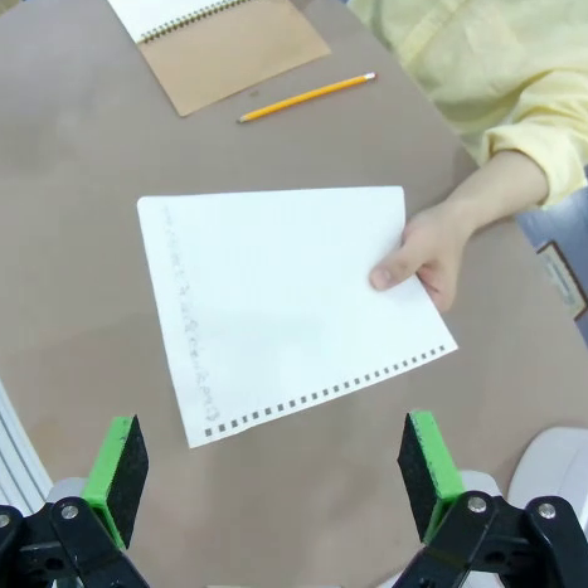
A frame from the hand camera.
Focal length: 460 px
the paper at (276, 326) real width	25.3 cm
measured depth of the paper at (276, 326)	45.4 cm
